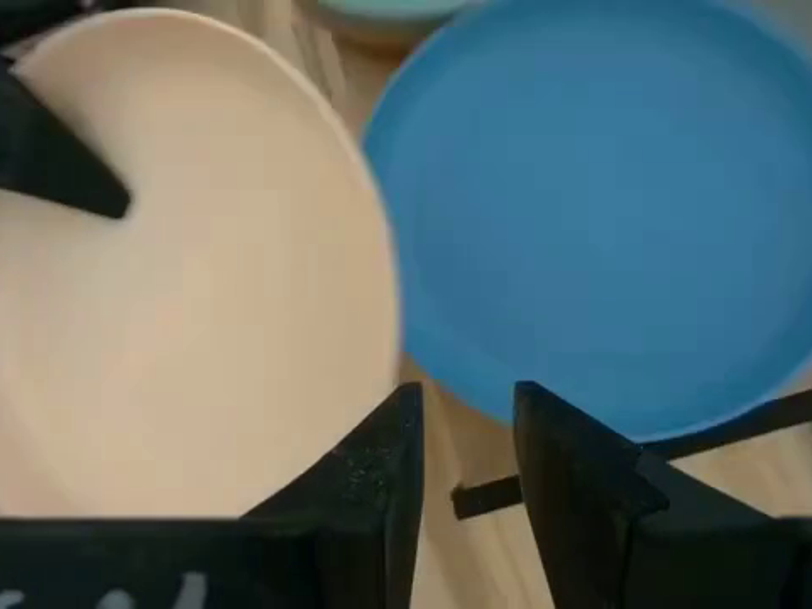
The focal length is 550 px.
* **fingertip-to-tan plate seen at (168, 340) lateral offset:** left by 10.5 centimetres
* **side shift to align with the blue plate seen at (619, 158):** right by 7.5 centimetres
* **forward gap from the jaw tips along the gripper's axis to the blue plate seen at (619, 158):** 15.3 centimetres
* **estimated depth of the tan plate seen at (168, 340):** 20.1 centimetres
